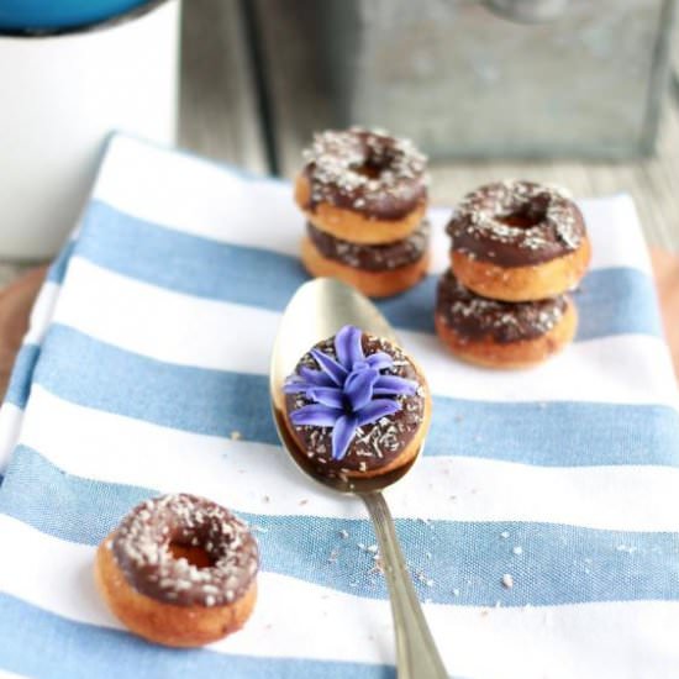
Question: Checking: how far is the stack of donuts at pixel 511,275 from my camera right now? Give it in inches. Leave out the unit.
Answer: 22.9

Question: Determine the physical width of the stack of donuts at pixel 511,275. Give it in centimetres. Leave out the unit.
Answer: 3.6

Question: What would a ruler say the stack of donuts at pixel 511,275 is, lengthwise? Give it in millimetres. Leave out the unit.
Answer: 54

